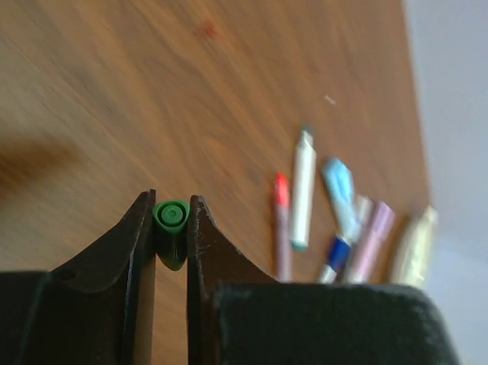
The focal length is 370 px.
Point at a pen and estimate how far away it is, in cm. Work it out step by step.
Position in the image: (303, 179)
Edge pixels: (297, 249), (308, 129)
Apparent size = sqrt((308 - 297)**2 + (249 - 129)**2) = 121 px
Physical size ~ 10.7 cm
Distance from the camera = focal length * physical size / apparent size = 370 * 10.7 / 121 = 32.7 cm
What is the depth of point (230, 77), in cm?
23.4
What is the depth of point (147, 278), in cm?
9.7
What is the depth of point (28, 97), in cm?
14.8
